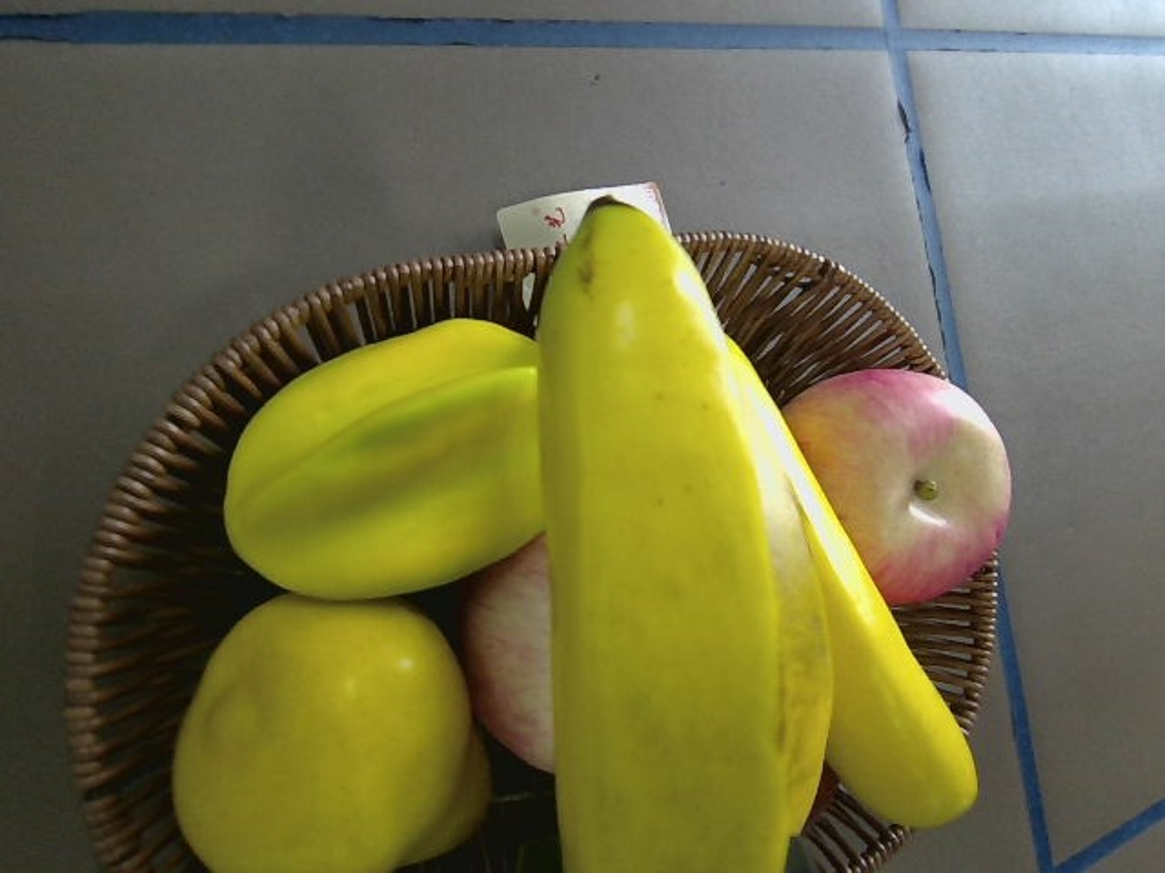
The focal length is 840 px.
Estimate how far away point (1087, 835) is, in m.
0.406
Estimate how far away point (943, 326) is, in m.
0.387
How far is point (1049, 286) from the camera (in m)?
0.420
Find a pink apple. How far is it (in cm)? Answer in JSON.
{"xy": [903, 453], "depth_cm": 26.5}
